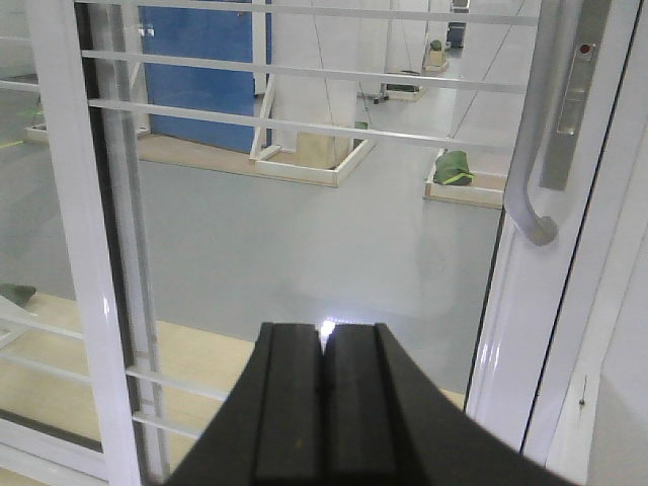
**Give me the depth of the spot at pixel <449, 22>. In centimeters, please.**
52.9 centimeters

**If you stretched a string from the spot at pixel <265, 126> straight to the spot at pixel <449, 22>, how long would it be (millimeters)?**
246 millimeters

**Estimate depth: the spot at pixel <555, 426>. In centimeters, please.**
66.5 centimeters

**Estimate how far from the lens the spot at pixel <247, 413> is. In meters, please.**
0.081 meters

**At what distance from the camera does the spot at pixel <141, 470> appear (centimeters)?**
101.3 centimeters

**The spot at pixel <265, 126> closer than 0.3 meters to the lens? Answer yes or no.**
No

